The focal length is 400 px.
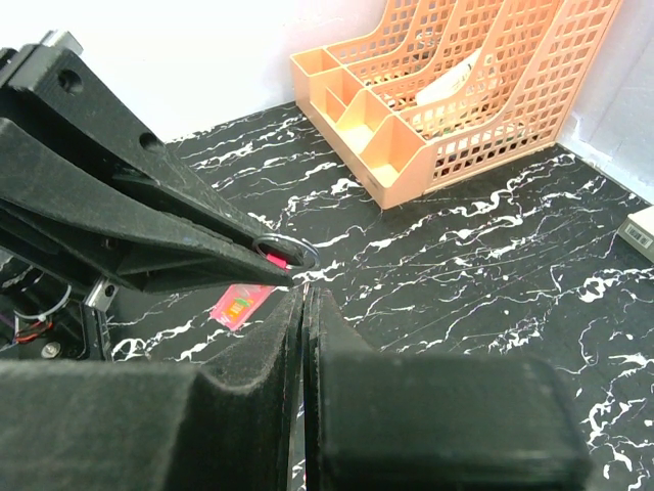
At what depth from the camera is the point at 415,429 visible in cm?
3.1

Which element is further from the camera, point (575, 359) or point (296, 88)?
point (296, 88)

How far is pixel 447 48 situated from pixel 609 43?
21.7 centimetres

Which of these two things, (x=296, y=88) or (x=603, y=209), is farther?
(x=296, y=88)

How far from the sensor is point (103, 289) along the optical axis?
190 mm

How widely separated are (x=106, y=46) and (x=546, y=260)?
682 millimetres

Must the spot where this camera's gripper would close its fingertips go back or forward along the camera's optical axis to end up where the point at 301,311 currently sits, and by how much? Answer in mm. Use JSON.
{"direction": "back", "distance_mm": 20}

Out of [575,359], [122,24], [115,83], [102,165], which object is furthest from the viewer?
[115,83]

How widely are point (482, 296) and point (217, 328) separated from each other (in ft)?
1.01

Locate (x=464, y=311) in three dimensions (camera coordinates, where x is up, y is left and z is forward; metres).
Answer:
(-0.070, -0.155, 0.454)

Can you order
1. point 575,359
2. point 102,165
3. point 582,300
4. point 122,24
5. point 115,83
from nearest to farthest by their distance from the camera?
point 102,165 → point 575,359 → point 582,300 → point 122,24 → point 115,83

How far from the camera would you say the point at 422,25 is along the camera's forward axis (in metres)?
0.66

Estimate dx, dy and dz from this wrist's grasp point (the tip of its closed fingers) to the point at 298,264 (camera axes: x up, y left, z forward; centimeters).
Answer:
(1.0, 0.5, 3.5)

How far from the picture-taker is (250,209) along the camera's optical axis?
1.893 ft

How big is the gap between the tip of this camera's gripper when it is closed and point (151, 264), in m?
0.08

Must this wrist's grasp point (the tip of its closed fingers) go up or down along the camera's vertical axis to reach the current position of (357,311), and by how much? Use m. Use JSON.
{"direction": "down", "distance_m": 0.054}

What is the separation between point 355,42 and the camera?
0.71m

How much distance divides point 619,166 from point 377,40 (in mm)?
448

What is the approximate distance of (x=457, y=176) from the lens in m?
0.58

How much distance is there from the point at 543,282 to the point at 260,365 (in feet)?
1.57

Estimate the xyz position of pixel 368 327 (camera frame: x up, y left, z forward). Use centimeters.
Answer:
(-8.7, -4.5, 44.7)

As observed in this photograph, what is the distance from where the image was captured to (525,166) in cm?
60.8

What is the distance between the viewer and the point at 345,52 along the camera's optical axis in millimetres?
714

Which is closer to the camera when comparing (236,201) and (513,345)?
(513,345)

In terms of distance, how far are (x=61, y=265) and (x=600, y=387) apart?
46.1 cm

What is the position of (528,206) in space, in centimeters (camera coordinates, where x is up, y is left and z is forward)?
(6.0, -27.9, 55.4)

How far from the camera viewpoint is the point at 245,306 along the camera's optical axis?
0.753 ft
